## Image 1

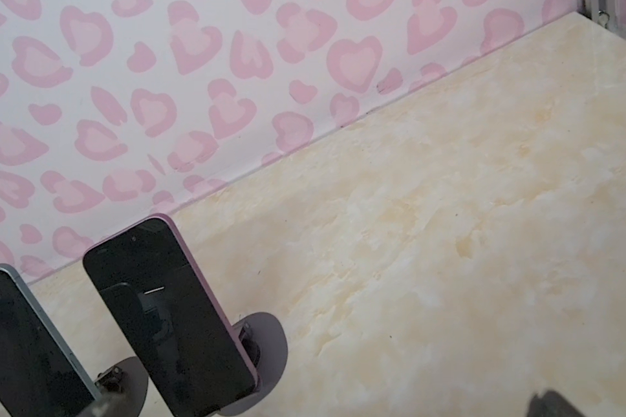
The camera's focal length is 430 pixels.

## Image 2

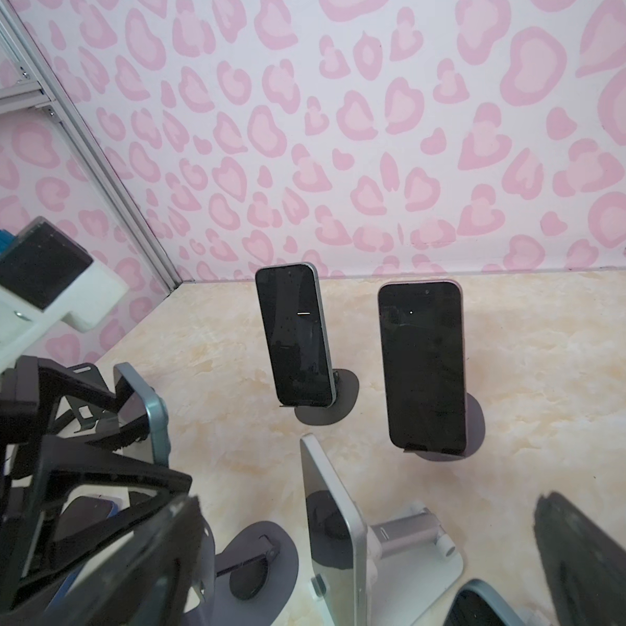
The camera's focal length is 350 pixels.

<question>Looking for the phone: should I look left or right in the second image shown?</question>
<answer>right</answer>
